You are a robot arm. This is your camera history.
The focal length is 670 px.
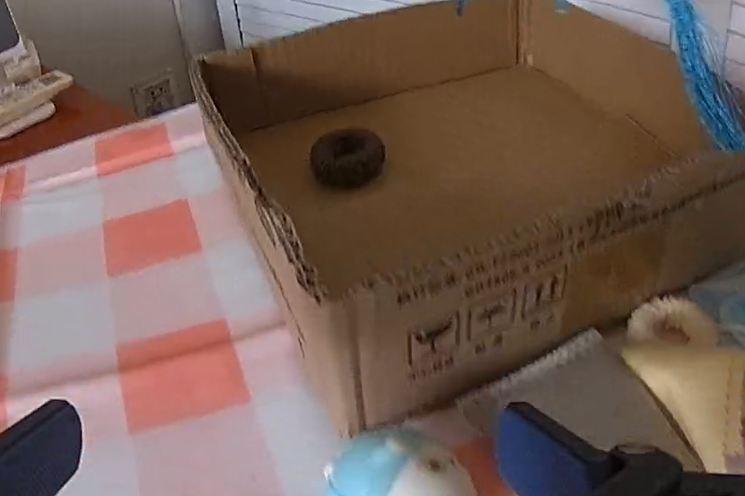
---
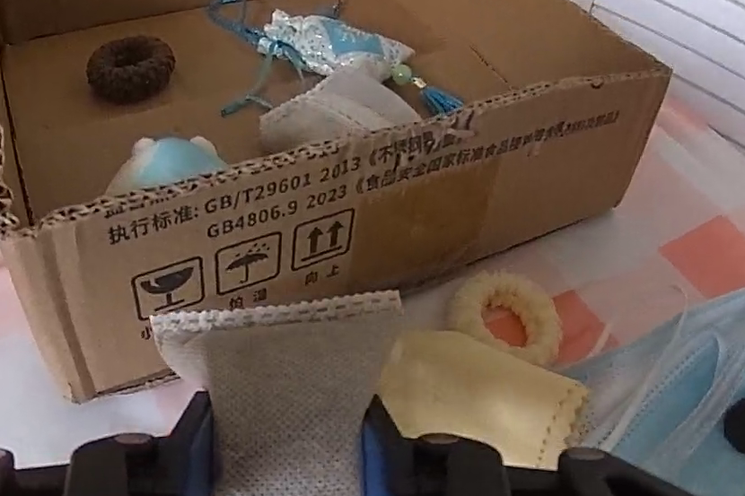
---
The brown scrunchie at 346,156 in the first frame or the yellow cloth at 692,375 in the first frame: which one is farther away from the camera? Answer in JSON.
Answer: {"answer": "brown scrunchie"}
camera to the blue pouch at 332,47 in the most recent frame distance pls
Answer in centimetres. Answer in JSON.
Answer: {"answer_cm": 30.7}
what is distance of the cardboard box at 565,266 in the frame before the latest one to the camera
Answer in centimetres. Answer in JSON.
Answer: {"answer_cm": 23.5}
